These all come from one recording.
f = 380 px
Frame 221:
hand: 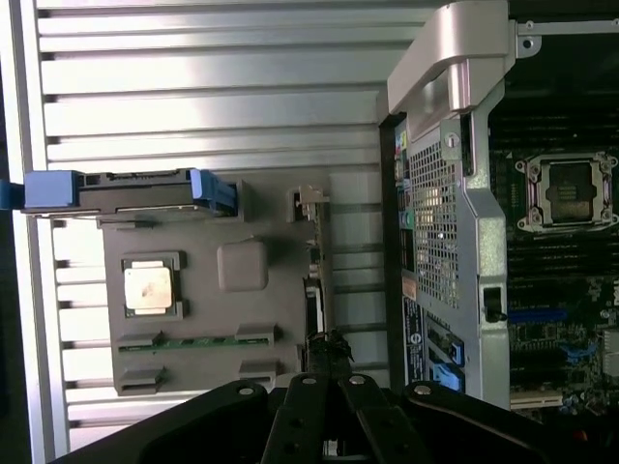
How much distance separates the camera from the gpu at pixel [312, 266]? about 12.0 inches
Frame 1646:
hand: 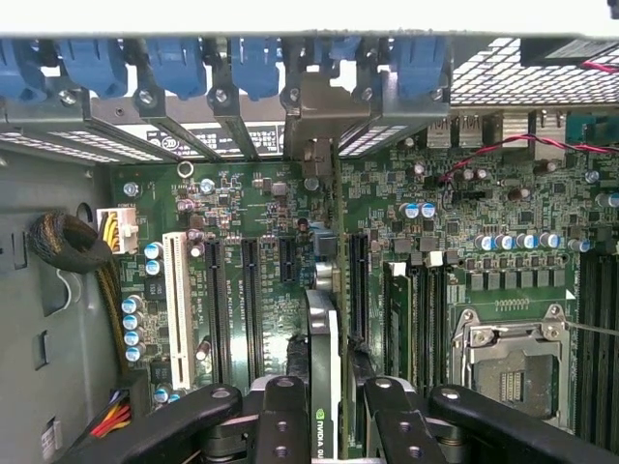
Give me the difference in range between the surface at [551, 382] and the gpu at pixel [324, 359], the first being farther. about 4.0 inches
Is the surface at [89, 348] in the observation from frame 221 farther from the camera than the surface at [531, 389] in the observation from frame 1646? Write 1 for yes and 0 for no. 1
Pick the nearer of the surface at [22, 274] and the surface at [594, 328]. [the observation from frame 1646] the surface at [22, 274]
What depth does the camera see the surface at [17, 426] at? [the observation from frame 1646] about 5.5 inches
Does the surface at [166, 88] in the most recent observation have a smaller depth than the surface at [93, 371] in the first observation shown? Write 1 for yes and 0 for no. 1
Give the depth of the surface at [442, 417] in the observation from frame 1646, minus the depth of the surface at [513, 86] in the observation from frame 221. -9.2 inches
